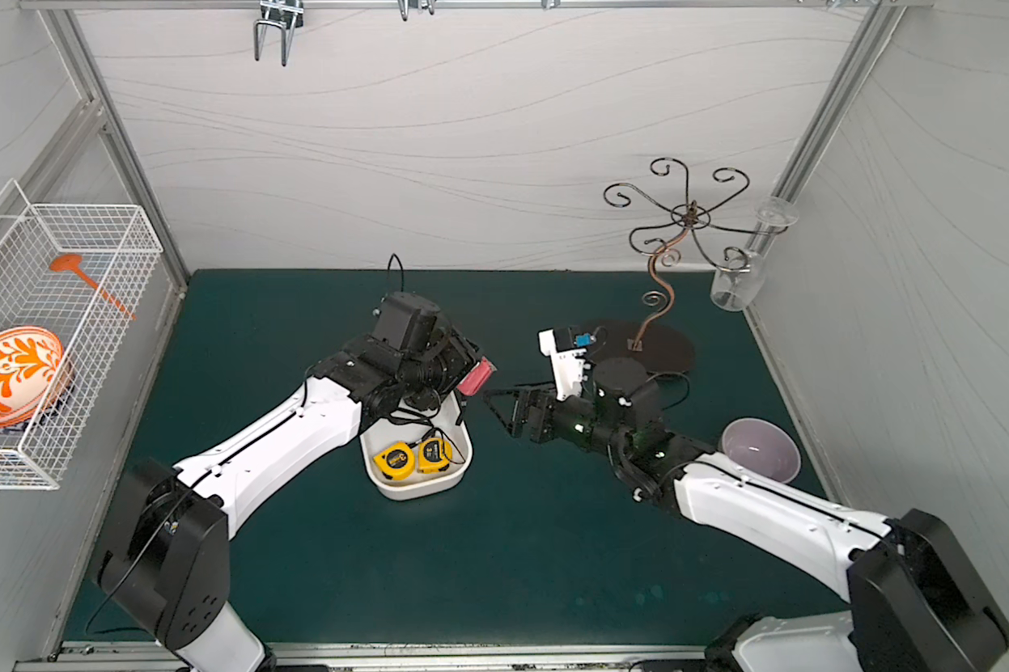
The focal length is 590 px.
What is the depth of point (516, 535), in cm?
89.2
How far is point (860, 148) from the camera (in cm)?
94.1
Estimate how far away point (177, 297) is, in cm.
123.8
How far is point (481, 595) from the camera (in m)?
0.823
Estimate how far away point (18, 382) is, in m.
0.651
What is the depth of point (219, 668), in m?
0.583
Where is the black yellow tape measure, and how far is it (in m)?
(434, 454), 0.943 m
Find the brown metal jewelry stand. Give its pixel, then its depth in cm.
(660, 237), 82.7 cm
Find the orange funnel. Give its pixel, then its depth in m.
(63, 263), 0.793 m
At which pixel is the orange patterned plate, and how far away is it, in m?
(11, 378), 0.650 m
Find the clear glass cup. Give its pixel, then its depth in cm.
(740, 274), 92.2 cm
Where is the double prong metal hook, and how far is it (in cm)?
(282, 7), 79.7 cm
